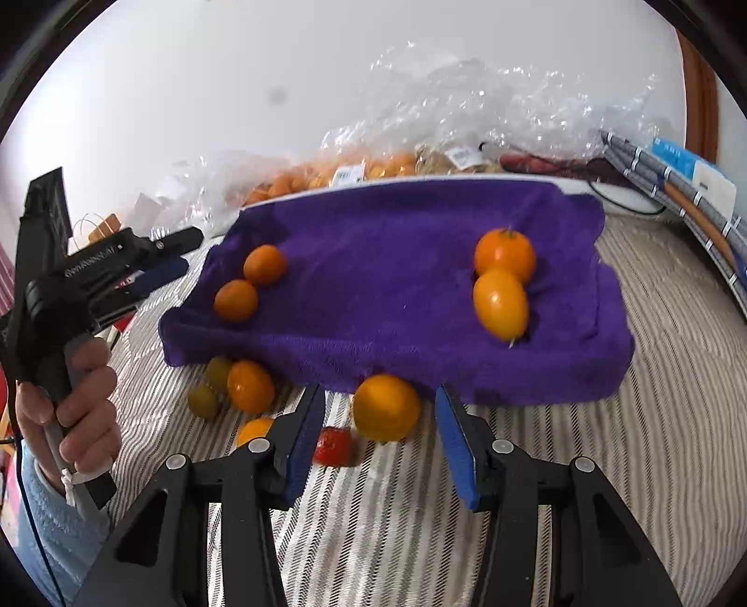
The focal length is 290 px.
**Question:** distance camera the strawberry at pixel column 333, row 446
Report lengths in mm.
**Answer:** 129 millimeters

**Question:** Hey, how wide's the loose orange at pixel column 386, row 407 in mm?
**Answer:** 33 millimeters

**Question:** What's the depth to the loose orange at pixel column 386, row 407 in mm?
**Answer:** 128 millimeters

**Question:** What's the distance to the striped bed cover at pixel column 607, row 444 from the camera position in mm?
**Answer:** 105 millimeters

**Question:** The loose orange at pixel column 386, row 407 and the strawberry at pixel column 333, row 446: distance in mm?
**Answer:** 33 millimeters

